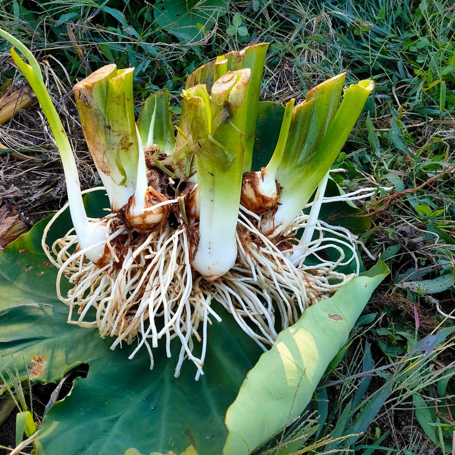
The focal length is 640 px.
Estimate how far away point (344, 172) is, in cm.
91.7
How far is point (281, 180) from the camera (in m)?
0.72
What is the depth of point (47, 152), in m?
0.96
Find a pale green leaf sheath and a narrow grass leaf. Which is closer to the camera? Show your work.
Pale green leaf sheath: pixel (218, 169), depth ≈ 62.7 cm
Narrow grass leaf: pixel (366, 379), depth ≈ 72.7 cm
Depths: 62.7 < 72.7
Closer to the camera: pale green leaf sheath
